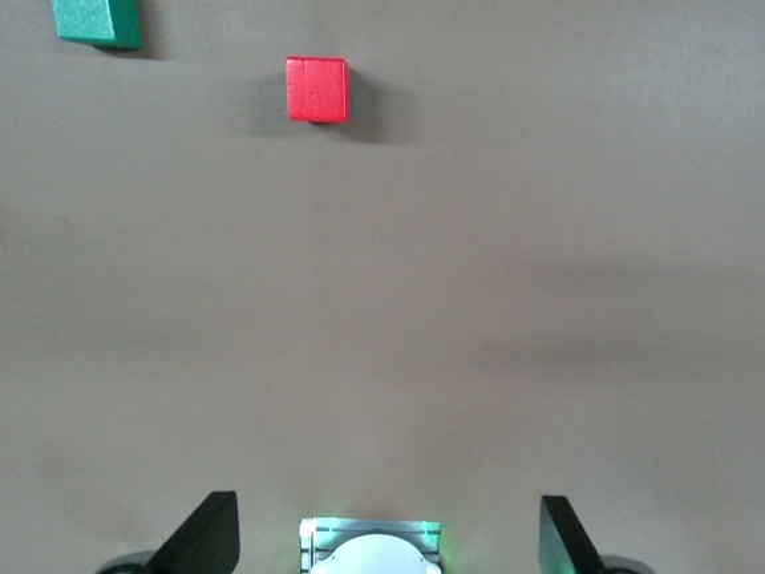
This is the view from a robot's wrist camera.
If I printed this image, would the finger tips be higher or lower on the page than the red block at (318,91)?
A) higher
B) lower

B) lower

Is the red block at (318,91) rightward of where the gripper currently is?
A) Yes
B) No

B) No

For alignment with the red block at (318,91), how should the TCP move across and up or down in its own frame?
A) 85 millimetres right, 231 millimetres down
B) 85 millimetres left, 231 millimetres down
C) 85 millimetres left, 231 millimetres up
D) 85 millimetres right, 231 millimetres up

C) 85 millimetres left, 231 millimetres up

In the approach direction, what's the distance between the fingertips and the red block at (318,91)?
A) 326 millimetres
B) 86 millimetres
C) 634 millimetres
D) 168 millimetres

A) 326 millimetres

